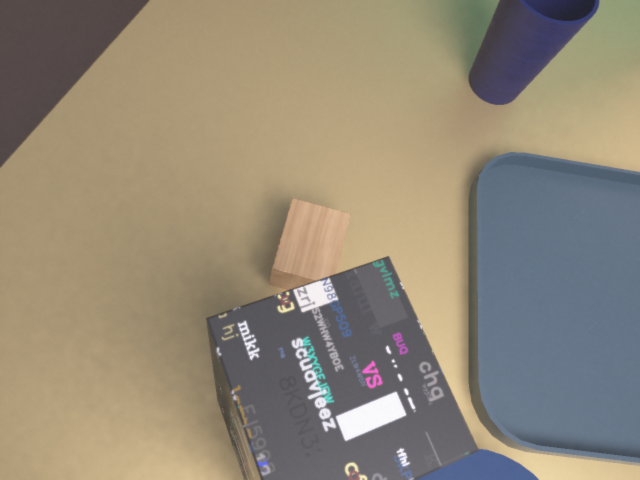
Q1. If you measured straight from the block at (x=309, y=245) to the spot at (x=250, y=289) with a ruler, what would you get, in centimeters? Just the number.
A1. 5.4

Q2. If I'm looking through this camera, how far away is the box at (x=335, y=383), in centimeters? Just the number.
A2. 19.4

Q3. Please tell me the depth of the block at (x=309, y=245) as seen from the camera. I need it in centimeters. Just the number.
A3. 38.8

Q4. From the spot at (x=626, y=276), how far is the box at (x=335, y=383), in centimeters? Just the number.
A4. 34.3

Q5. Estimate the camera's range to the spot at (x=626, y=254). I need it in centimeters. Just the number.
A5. 45.7

